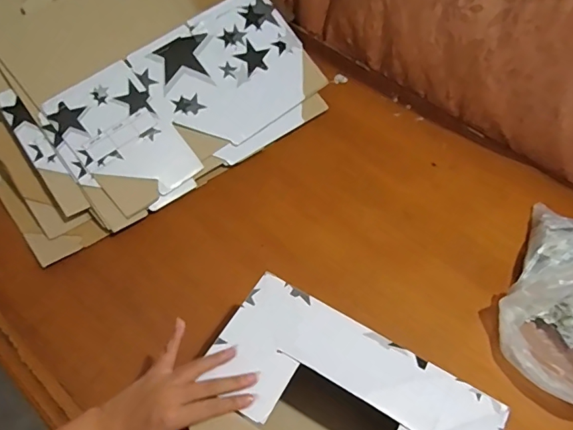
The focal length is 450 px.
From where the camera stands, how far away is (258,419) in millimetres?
408

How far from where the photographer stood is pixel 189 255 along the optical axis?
2.081 ft

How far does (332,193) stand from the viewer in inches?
27.75

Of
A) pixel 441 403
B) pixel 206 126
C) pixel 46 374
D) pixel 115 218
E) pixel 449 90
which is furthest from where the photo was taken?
pixel 449 90

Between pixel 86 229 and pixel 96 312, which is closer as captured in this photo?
pixel 96 312

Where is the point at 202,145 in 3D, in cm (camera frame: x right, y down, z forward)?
(-13.0, -10.6, 70.0)

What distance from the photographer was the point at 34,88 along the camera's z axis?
2.328ft

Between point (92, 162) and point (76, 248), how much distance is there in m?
0.12

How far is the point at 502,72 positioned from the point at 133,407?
64.7 centimetres

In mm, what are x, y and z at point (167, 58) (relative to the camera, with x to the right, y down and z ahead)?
(-183, -237, 705)

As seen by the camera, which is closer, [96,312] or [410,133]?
[96,312]

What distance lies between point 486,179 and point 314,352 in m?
0.45

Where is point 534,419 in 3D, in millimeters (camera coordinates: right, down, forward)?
(287, 239, 530)

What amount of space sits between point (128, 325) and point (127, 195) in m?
0.18

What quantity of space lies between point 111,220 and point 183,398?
1.032ft

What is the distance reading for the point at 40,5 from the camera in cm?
66.9

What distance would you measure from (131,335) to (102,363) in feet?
0.16

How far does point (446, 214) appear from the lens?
0.70m

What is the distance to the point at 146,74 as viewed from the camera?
689mm

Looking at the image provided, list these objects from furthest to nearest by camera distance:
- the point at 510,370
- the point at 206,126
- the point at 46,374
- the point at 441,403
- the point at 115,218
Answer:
the point at 206,126, the point at 115,218, the point at 510,370, the point at 46,374, the point at 441,403

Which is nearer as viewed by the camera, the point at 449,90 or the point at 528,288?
the point at 528,288

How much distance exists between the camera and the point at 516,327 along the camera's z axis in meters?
0.58

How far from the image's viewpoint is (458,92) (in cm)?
78.0
